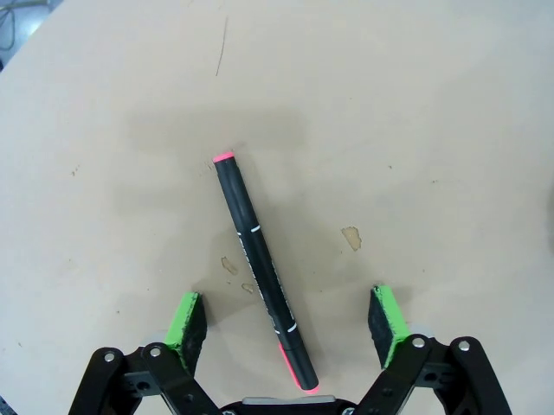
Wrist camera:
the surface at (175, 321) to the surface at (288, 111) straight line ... 4 in
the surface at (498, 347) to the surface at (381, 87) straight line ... 7 in
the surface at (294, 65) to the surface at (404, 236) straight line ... 4 in
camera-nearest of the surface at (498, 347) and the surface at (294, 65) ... the surface at (294, 65)
